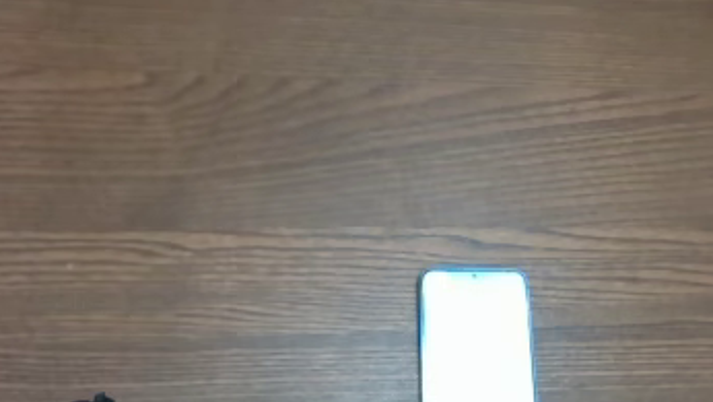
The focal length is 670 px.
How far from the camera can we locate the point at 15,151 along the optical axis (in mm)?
475

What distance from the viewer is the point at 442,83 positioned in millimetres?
520

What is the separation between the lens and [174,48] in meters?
0.514

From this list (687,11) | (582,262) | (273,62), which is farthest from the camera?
(687,11)

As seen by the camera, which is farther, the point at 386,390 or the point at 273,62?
the point at 273,62

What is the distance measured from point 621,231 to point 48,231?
0.396m

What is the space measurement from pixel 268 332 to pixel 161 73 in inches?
8.15

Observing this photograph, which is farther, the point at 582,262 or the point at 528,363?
the point at 582,262

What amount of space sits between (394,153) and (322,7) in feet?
0.452

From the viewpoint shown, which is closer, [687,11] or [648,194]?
[648,194]

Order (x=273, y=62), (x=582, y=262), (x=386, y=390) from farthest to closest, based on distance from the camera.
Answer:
(x=273, y=62)
(x=582, y=262)
(x=386, y=390)

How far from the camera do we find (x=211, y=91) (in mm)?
503

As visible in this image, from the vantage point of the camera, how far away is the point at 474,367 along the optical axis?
43.3 centimetres

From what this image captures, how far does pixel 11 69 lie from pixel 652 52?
0.497 meters

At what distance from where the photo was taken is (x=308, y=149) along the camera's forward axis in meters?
0.491

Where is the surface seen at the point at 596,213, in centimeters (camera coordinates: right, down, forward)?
(18.1, 0.9, 48.8)

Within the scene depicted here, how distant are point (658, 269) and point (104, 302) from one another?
1.257ft

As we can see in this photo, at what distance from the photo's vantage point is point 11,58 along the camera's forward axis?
0.501 metres

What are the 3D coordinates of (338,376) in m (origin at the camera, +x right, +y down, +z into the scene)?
(-0.010, 0.112, 0.433)

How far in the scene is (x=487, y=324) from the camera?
0.444 meters

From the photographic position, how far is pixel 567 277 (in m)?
0.468

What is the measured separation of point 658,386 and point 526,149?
0.643 ft

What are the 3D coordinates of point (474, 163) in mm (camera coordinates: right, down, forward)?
(89, -28, 496)
